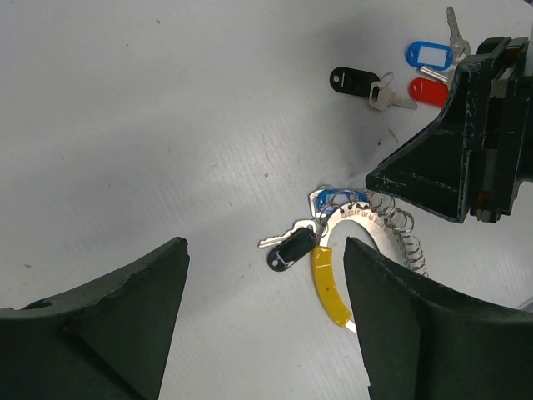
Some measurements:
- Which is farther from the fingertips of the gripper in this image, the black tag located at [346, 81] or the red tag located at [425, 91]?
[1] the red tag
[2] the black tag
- [1]
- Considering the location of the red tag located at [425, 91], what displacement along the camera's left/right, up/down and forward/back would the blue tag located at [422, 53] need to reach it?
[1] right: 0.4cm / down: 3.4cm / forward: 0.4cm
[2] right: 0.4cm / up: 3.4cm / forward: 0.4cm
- [1]
